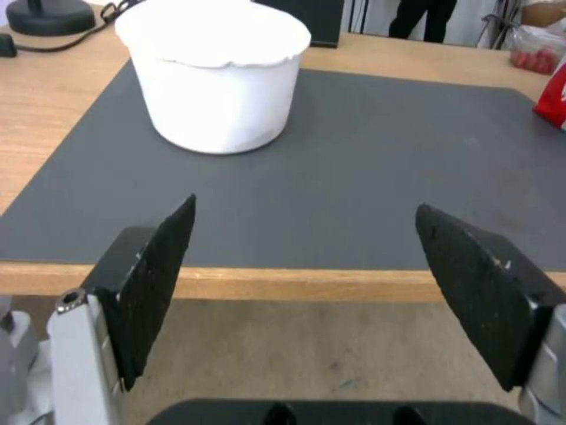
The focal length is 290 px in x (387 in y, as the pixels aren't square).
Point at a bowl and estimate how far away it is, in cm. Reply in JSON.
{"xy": [215, 77], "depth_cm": 28.1}
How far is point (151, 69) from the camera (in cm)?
28.9
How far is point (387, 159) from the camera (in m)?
0.374
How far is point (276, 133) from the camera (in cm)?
36.7
